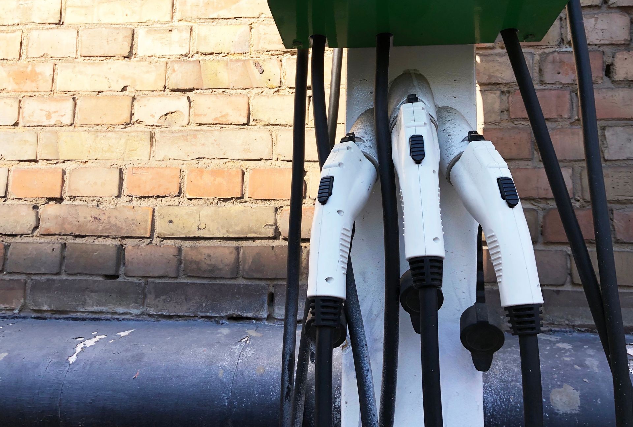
Q: Give me the depth of the orange brick at (547, 103).
A: Close to 1.22 m.
Q: Give me the depth of the white charging connector at (337, 216).
A: Close to 0.65 m.
Q: Give me the depth of the yellow brick at (214, 144).
A: Close to 1.28 m.
Q: Give me the depth of the weathered brick at (207, 298).
A: Close to 1.23 m.
Q: Give me the depth of the point at (143, 177).
A: Close to 1.28 m.
Q: Give me the depth of the point at (269, 242).
A: Close to 1.25 m.
